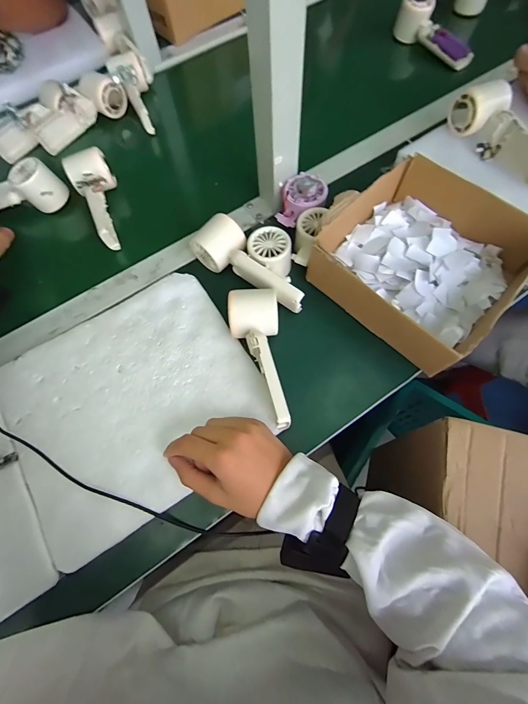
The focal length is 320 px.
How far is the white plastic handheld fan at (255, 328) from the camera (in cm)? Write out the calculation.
Edge pixels: (260, 289), (278, 431)
Actual span ≈ 16.1 cm
Apparent span = √((278 − 260)² + (431 − 289)²) = 143 px
Depth = focal length × actual span ÷ apparent span = 320 × 16.1 ÷ 143 = 36.0 cm
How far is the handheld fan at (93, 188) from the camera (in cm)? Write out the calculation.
Edge pixels: (72, 154), (121, 249)
Actual span ≈ 15.4 cm
Apparent span = √((121 − 72)² + (249 − 154)²) = 107 px
Depth = focal length × actual span ÷ apparent span = 320 × 15.4 ÷ 107 = 46.1 cm
